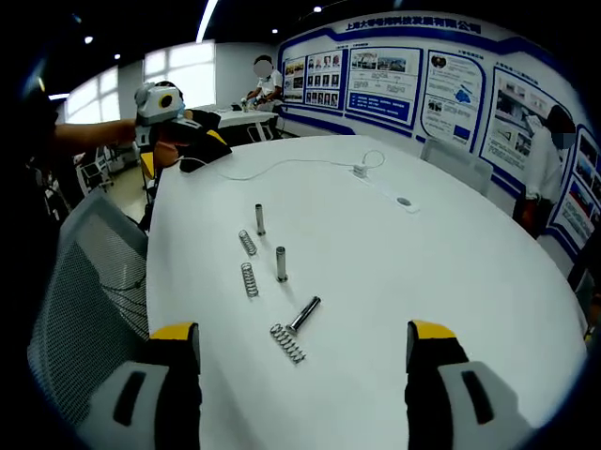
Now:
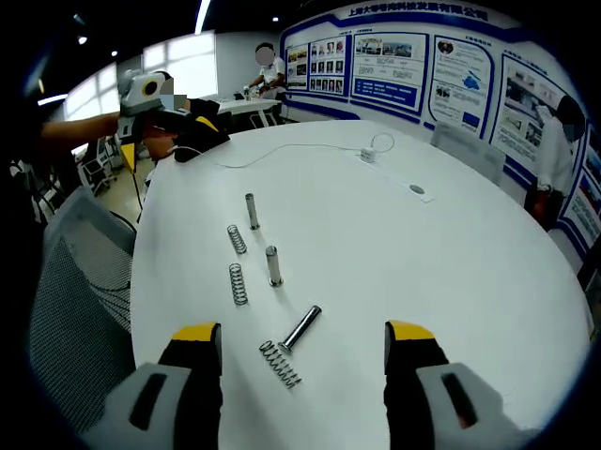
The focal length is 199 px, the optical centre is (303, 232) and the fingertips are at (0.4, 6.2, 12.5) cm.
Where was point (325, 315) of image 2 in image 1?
[324, 305]
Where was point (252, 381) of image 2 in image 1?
[262, 359]
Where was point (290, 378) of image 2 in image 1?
[296, 355]
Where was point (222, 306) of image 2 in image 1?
[235, 299]
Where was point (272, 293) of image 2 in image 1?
[279, 287]
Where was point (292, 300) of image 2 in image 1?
[296, 293]
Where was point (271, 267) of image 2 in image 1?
[279, 265]
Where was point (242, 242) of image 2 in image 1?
[253, 245]
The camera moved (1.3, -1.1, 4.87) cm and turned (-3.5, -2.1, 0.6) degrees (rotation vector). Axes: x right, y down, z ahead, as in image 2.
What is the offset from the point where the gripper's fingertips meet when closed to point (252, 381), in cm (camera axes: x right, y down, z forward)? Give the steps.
Same point in image 1: (262, 359)
Lens distortion: too large to triangulate
Depth by eye ≈ 14.4 cm
Right of the camera ≈ -4.9 cm
Down from the camera ≈ 14.1 cm
From the fingertips = (right, down, depth) − fingertips = (-4.9, 14.1, 14.4) − (0.4, 6.2, 12.5) = (-5.3, 7.9, 1.9) cm
Between the fingers? no
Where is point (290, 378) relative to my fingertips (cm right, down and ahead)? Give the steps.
Same point in image 1: (296, 355)
Lens distortion: too large to triangulate
Depth by eye ≈ 14.8 cm
Right of the camera ≈ -1.2 cm
Down from the camera ≈ 13.6 cm
From the fingertips = (right, down, depth) − fingertips = (-1.2, 13.6, 14.8) − (0.4, 6.2, 12.5) = (-1.6, 7.4, 2.3) cm
Between the fingers? no
